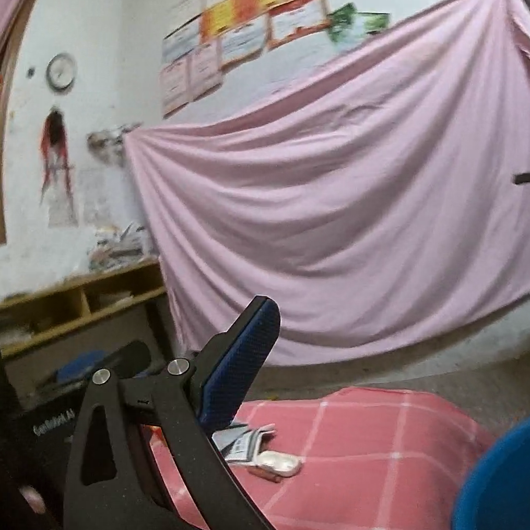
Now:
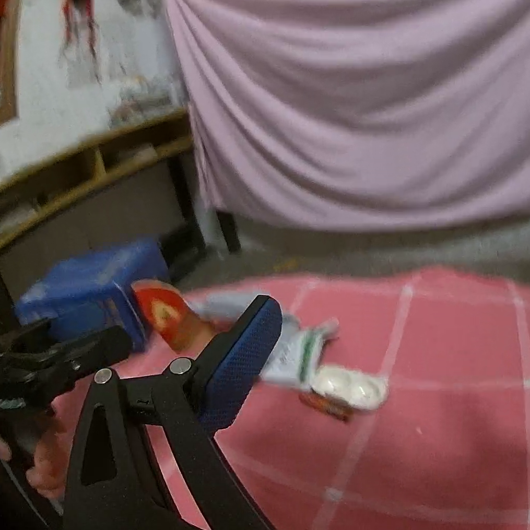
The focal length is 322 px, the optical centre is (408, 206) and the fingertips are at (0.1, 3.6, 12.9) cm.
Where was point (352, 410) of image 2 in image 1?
[280, 475]
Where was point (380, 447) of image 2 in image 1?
[292, 496]
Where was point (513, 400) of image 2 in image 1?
[382, 466]
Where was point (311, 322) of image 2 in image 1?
[257, 426]
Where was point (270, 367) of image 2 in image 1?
[229, 452]
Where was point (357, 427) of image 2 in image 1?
[281, 485]
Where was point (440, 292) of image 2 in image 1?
[347, 402]
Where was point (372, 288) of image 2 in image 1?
[303, 404]
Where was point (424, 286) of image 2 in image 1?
[337, 399]
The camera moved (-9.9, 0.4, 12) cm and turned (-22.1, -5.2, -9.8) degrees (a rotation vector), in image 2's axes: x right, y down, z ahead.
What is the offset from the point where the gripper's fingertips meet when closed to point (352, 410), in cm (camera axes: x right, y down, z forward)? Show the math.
In image 1: (280, 475)
Lens distortion: too large to triangulate
Estimated depth ≈ 17.9 cm
Right of the camera ≈ -3.7 cm
Down from the camera ≈ 13.5 cm
From the fingertips = (right, down, depth) - fingertips = (-3.7, 13.5, 17.9) - (0.1, 3.6, 12.9) = (-3.8, 9.9, 5.0) cm
Is that point where the fingertips would close? no
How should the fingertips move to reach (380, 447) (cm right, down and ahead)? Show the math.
In image 1: (292, 496)
Lens distortion: too large to triangulate
Estimated depth ≈ 15.1 cm
Right of the camera ≈ -1.7 cm
Down from the camera ≈ 14.4 cm
From the fingertips = (right, down, depth) - fingertips = (-1.7, 14.4, 15.1) - (0.1, 3.6, 12.9) = (-1.8, 10.8, 2.2) cm
Is that point where the fingertips would close? no
